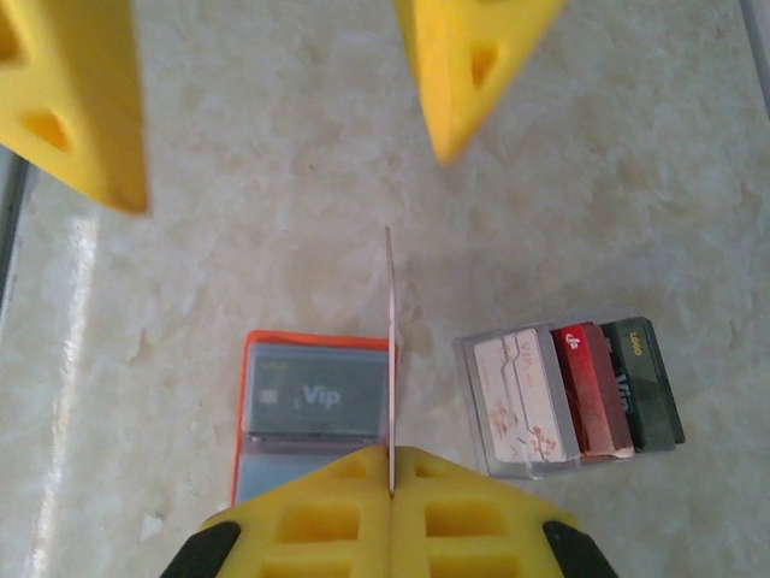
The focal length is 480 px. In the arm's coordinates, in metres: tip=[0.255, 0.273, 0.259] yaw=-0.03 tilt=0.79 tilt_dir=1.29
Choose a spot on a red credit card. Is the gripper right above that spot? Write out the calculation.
Red credit card: at (597, 412)
Where the gripper would land: (299, 454)
Offset right in the image ≈ 0.189 m
Offset up in the image ≈ 0.025 m
Image right, in the arm's axes = (cos(yaw), sin(yaw)) = (cos(-0.03), sin(-0.03)) = (1.000, -0.030)
Image up, in the arm's axes = (-sin(yaw), cos(yaw)) = (0.030, 1.000)
Move = offset right × image right + offset up × image up = 0.189 × (1.000, -0.030) + 0.025 × (0.030, 1.000) = (0.190, 0.019) m
Target = tip + move = (0.255, 0.273) + (0.190, 0.019) = (0.445, 0.292) m
Distance to move = √(0.190² + 0.019²) = 0.191 m
Lined up (within 0.02 m)? 0.191 ≥ 0.02, so no
